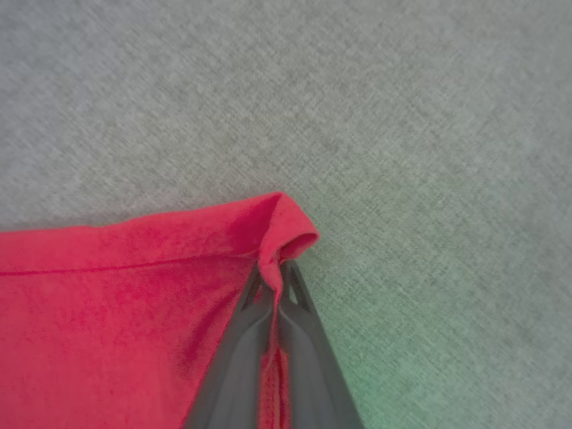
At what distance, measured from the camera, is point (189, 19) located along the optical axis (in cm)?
10.0

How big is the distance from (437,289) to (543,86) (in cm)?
9.6

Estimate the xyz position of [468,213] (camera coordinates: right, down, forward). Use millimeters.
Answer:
(69, 0, 114)

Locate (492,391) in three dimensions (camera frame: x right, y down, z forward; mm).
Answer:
(81, 69, 116)

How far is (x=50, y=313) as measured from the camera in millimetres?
95

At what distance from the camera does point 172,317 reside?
0.100 metres

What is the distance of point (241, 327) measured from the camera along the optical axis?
0.222ft

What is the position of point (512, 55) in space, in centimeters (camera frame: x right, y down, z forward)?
(9.2, -6.4, 12.0)

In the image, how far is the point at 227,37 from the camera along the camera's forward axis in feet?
0.332

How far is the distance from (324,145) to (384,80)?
1.30 inches

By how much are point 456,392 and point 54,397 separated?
0.144m

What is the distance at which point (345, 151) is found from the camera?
0.349ft

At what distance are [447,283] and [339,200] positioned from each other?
0.167ft

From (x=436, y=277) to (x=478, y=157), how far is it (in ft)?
0.160

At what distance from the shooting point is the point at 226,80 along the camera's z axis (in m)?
0.101

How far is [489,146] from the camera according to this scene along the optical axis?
116mm

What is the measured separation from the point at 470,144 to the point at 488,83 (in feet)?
0.088

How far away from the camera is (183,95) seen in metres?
0.100
